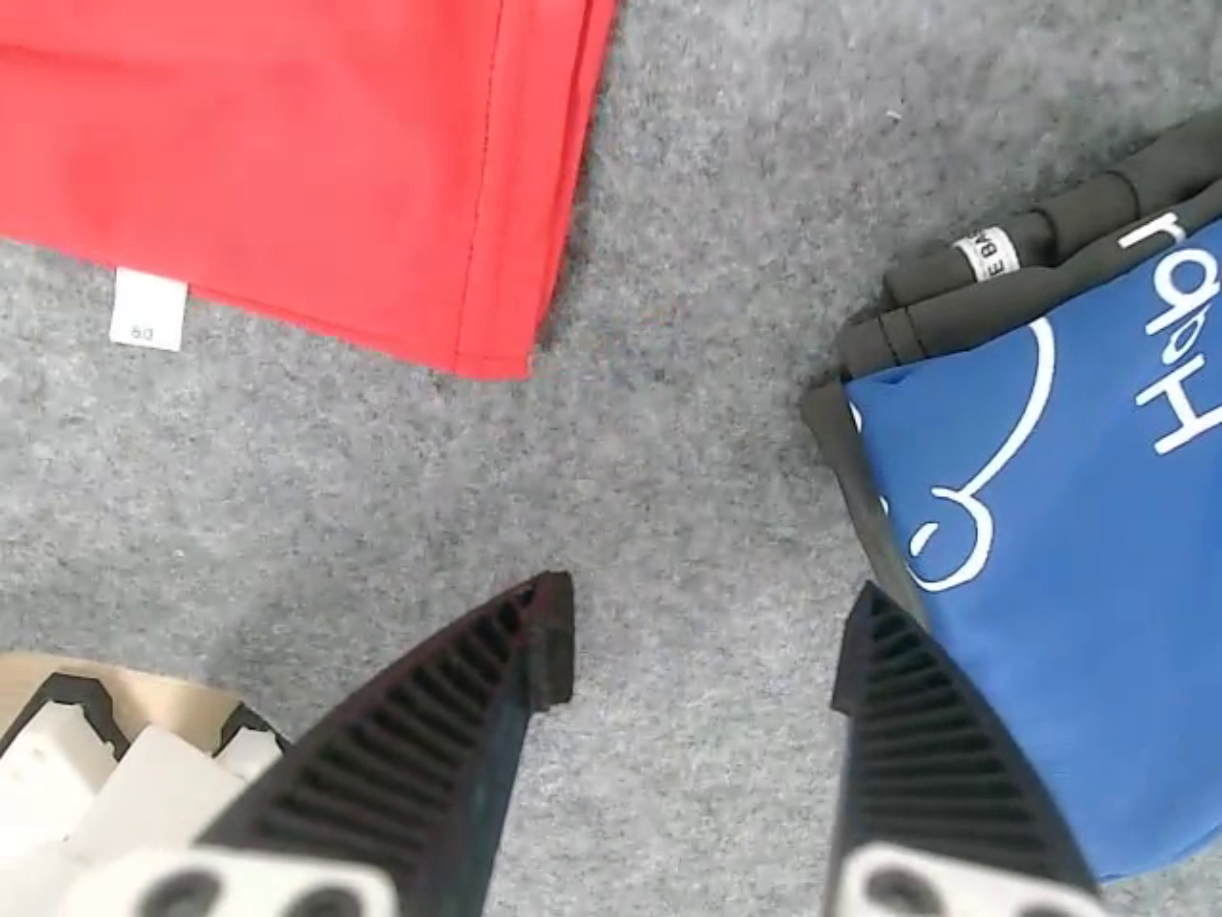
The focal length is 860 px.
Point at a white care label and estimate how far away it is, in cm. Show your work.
Location: (149, 304)
Endpoints: (143, 346), (153, 276)
Size in the image = √((153 - 143)² + (346 - 276)²) = 71 px
Actual size ≈ 1.8 cm
Depth = focal length · actual size / size in the image = 860 · 1.8 / 71 = 21.8 cm
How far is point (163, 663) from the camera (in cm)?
24.8
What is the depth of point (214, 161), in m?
0.20
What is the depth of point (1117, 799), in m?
0.21
